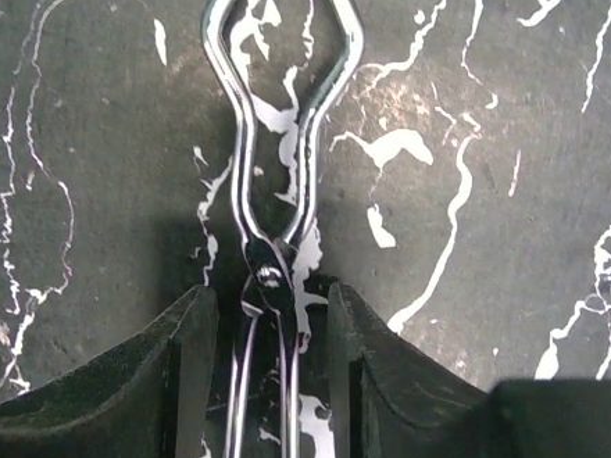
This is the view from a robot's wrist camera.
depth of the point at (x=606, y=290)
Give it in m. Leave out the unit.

0.157

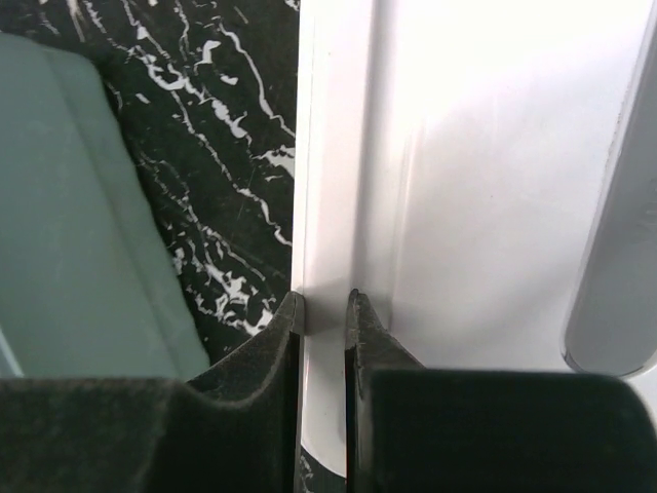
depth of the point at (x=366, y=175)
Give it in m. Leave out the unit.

0.137

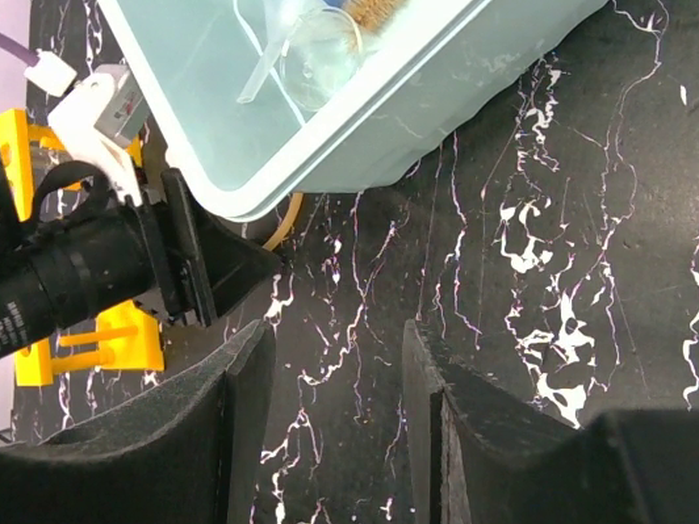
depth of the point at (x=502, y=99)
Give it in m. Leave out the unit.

0.336

